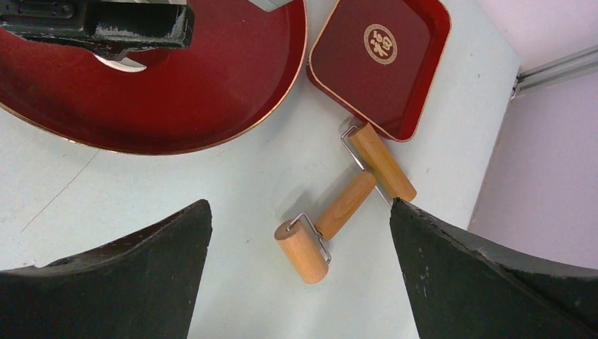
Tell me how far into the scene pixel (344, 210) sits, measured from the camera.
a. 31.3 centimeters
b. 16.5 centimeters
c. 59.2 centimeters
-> a
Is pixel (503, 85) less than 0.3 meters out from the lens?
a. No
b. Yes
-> a
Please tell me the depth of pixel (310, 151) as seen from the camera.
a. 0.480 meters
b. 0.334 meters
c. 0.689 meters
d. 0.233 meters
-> b
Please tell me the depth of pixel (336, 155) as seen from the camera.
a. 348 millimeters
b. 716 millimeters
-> a
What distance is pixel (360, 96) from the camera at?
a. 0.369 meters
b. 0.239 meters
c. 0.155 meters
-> a
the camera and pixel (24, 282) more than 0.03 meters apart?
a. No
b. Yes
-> b
